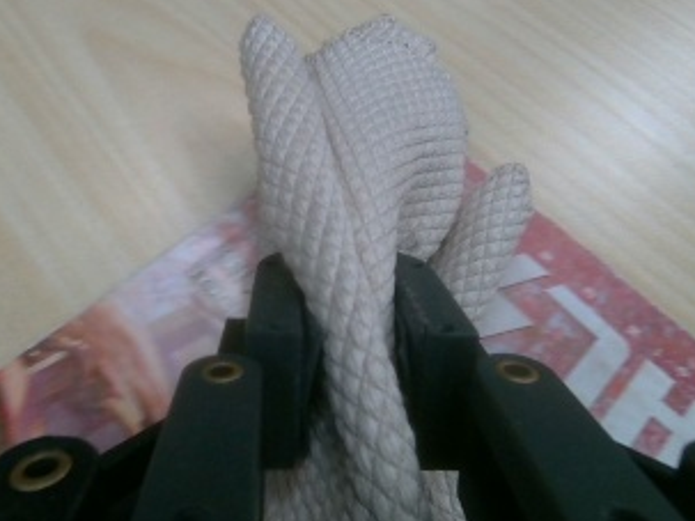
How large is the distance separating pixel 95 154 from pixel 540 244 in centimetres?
12.3

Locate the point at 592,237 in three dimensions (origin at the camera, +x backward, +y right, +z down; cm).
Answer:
(-15.0, 6.9, -0.7)

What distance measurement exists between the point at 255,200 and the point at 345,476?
0.246 feet

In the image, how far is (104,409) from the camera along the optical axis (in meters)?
0.10

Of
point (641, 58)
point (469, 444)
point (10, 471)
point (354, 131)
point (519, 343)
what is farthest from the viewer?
point (641, 58)

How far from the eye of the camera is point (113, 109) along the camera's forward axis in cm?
14.1

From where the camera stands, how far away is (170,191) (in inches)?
5.18

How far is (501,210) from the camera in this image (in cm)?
10.4

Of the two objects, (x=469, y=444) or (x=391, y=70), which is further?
(x=391, y=70)

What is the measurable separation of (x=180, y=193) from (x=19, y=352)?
0.181 ft

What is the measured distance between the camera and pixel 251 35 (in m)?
0.09

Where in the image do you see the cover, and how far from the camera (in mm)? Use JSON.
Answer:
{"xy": [611, 352], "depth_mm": 125}

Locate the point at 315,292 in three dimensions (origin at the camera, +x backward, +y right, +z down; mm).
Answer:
(-78, -5, 5)

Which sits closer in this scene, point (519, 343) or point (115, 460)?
point (115, 460)

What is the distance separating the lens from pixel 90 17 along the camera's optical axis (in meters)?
0.16

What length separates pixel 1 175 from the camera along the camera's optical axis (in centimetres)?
12.5

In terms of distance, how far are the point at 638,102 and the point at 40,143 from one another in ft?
0.63

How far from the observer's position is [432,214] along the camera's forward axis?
105 millimetres

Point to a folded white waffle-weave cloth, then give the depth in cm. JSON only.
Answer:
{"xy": [358, 157], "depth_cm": 9.1}
